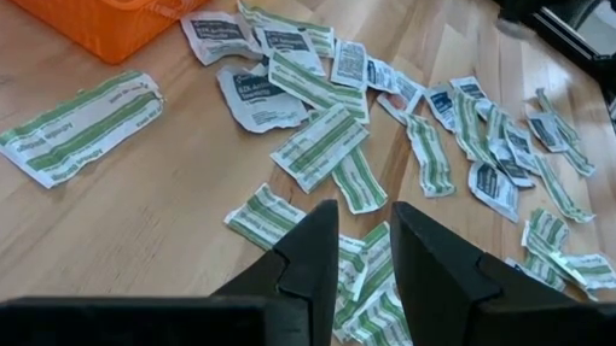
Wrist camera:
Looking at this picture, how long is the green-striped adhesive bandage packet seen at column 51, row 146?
My estimate is 8.2 centimetres.
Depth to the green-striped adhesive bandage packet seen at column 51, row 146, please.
That's 19.2 centimetres.
